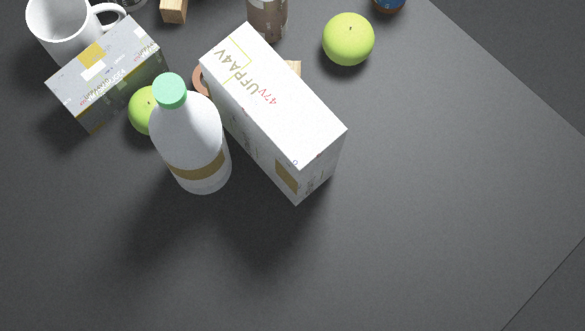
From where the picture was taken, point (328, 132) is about 77 centimetres away.
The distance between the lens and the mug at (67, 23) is 100 centimetres.
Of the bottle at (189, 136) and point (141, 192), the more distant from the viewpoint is point (141, 192).
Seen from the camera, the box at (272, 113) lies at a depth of 77 centimetres.
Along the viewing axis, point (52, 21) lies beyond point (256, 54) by 19 centimetres.
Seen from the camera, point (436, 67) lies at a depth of 100 centimetres.
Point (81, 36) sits 91 centimetres from the camera.
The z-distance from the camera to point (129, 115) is 93 centimetres.
